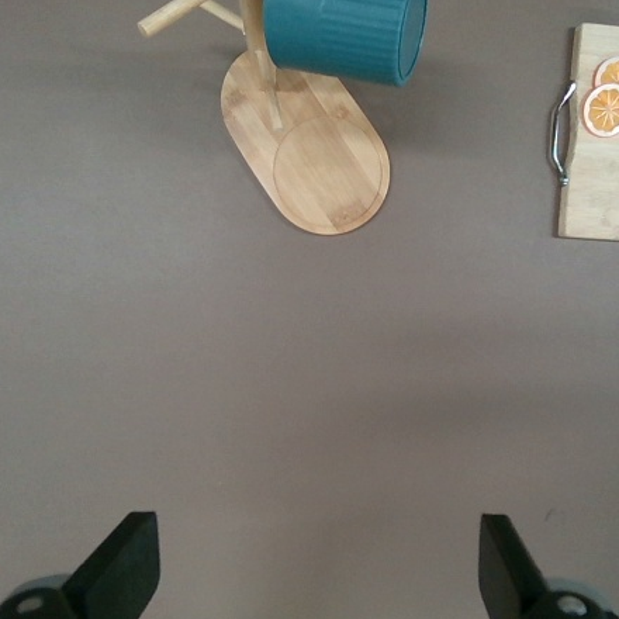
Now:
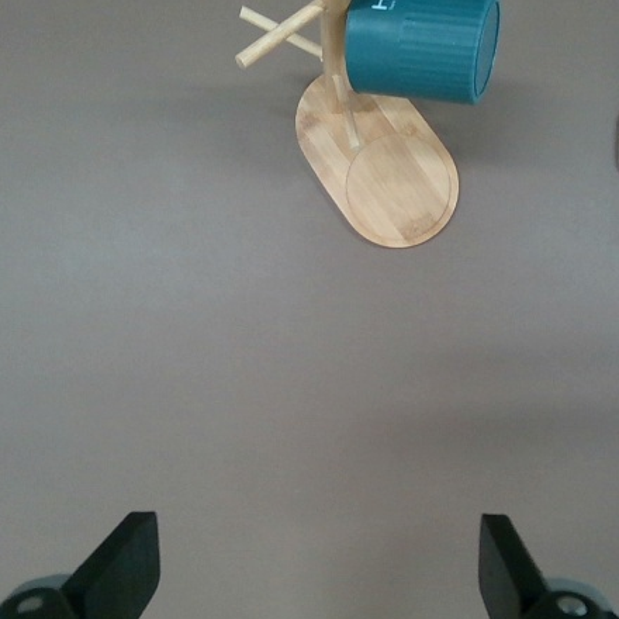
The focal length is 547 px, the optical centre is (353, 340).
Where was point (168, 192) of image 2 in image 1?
[81, 167]
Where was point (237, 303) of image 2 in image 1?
[156, 288]
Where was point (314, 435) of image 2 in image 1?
[238, 426]
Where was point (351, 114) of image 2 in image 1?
[274, 92]
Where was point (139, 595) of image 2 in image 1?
on the gripper
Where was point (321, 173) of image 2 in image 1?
[247, 154]
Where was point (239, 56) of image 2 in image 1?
[142, 24]
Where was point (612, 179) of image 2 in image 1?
[542, 172]
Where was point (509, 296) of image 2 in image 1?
[439, 287]
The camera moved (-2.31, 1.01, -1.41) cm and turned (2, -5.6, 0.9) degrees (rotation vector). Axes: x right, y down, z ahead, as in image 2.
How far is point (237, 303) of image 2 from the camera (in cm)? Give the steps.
Same point in image 1: (156, 288)
Lens distortion: small
Corrected for the turn = (156, 288) rotated by (-2, 5.6, -0.9) degrees = (214, 311)
Parallax in x = 214 - 237 = -23 px
Pixels from centre = 214 - 353 = -139 px
Depth = (focal length · move right - pixels from centre · move ahead) / parallax = (547 · (-2.31) - (-139) · (-1.41)) / (-23) = (-1263.57 - 195.99) / (-23) = -1459.56 / (-23) = 63.5 cm
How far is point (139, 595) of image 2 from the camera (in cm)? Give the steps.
Same point in image 1: it moves with the camera, so can't triangulate
Estimated depth ≈ 13.8 cm
